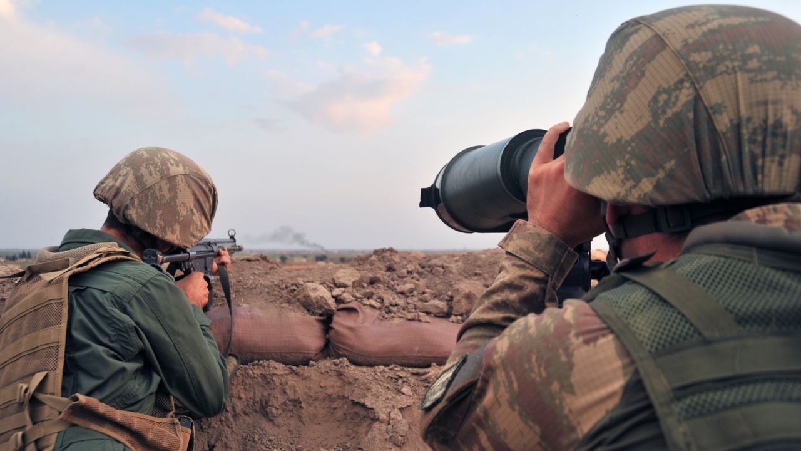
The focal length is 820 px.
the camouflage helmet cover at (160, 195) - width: 0.22m
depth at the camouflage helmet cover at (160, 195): 2.10m
